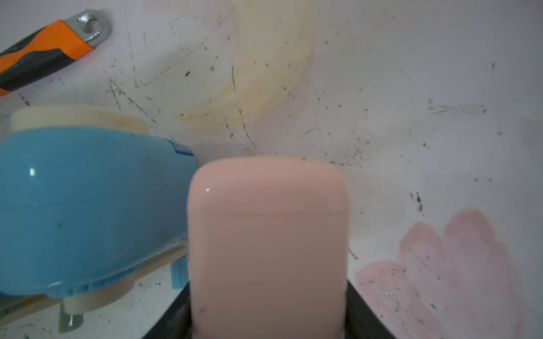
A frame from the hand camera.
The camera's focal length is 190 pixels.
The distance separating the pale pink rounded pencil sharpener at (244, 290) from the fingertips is 0.037 meters.
